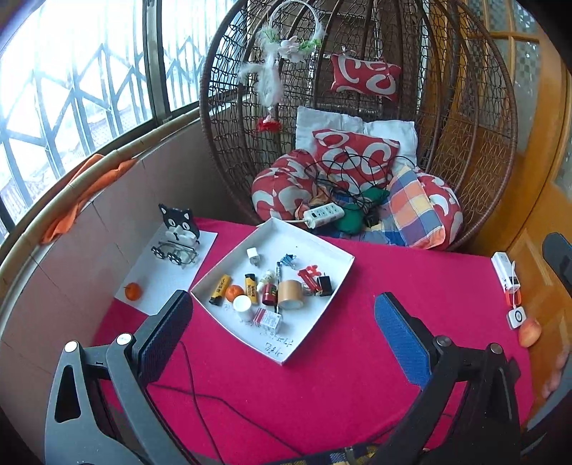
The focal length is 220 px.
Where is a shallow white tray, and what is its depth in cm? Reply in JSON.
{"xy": [275, 239], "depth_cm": 60.0}
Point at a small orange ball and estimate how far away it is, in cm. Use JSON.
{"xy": [134, 291], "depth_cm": 44.0}
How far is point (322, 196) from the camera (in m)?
0.77
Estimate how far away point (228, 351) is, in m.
0.39
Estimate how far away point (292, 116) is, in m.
0.89
